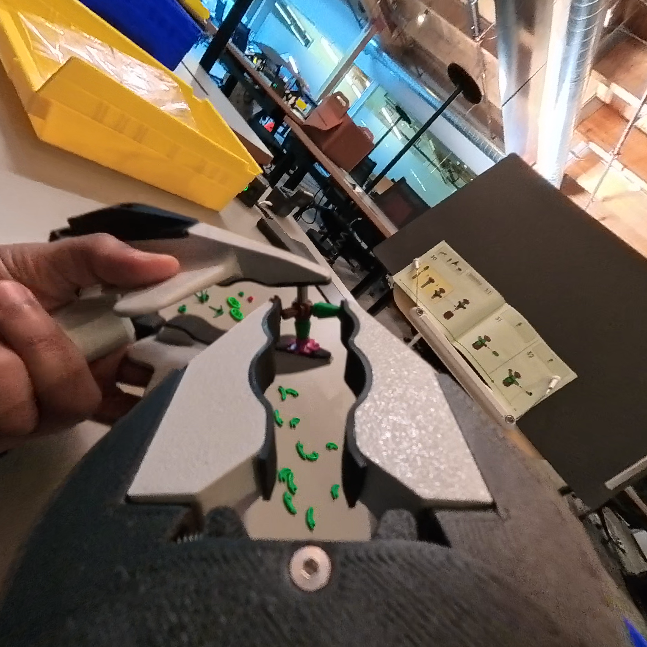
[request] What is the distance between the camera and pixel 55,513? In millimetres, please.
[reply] Looks like 58 millimetres.
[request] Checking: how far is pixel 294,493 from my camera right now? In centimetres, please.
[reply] Maybe 29 centimetres.
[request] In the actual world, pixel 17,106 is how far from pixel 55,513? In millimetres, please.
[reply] Just about 518 millimetres.
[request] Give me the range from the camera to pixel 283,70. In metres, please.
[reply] Its depth is about 2.50 metres.
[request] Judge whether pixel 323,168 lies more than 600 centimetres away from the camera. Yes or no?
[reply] no
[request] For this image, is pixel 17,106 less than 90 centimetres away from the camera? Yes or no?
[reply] yes
